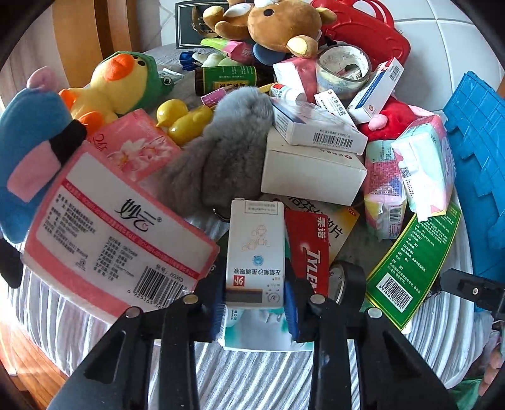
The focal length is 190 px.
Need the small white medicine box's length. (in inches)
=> Around 2.3 inches.
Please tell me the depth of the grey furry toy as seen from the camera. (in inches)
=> Around 5.5 inches.
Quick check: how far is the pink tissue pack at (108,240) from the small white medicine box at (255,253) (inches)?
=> Around 3.2 inches.
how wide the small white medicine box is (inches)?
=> Around 1.2 inches.
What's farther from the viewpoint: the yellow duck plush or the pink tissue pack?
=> The yellow duck plush.
